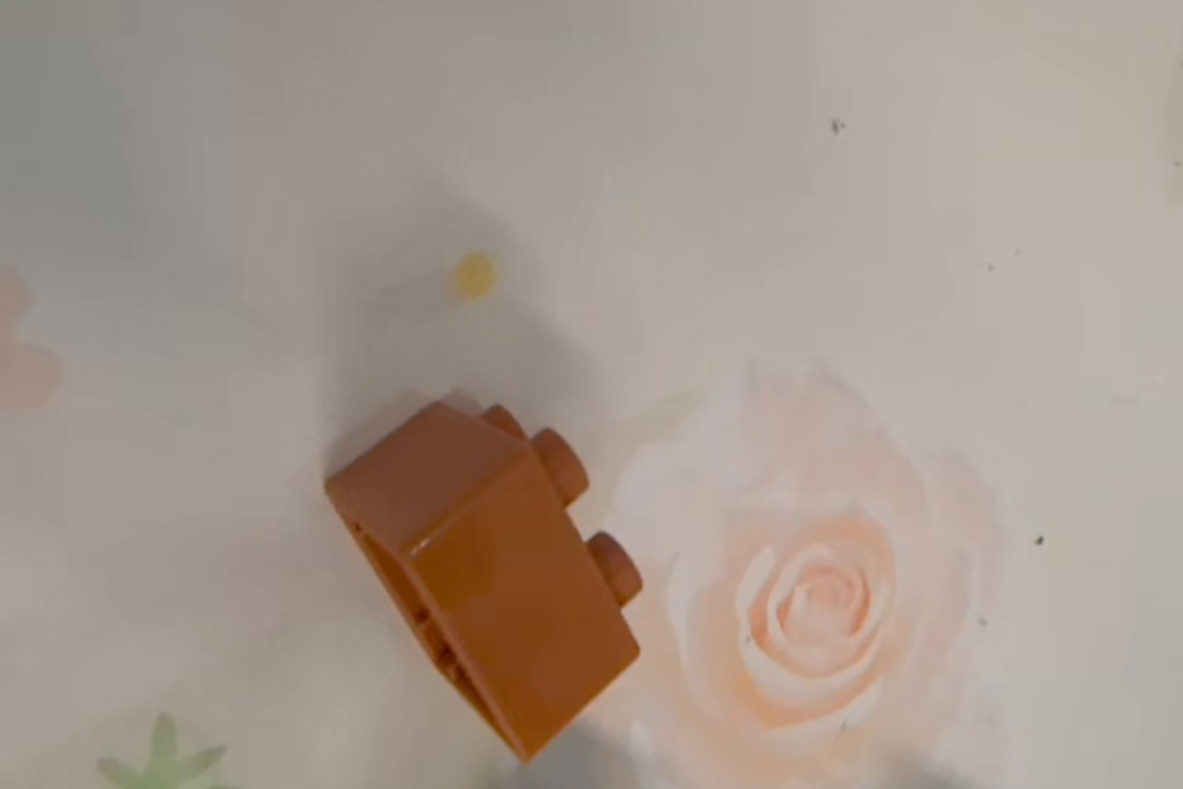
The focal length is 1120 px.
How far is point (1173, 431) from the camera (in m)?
0.259
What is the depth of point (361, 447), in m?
0.159
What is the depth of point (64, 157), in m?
0.136
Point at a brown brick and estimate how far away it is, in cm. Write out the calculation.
Location: (488, 582)
Endpoints: (410, 417), (597, 698)
Size in the image = sqrt((597 - 410)**2 + (698 - 417)**2) = 338 px
Physical size ~ 4.4 cm
Depth = focal length * physical size / size in the image = 1120 * 4.4 / 338 = 14.6 cm
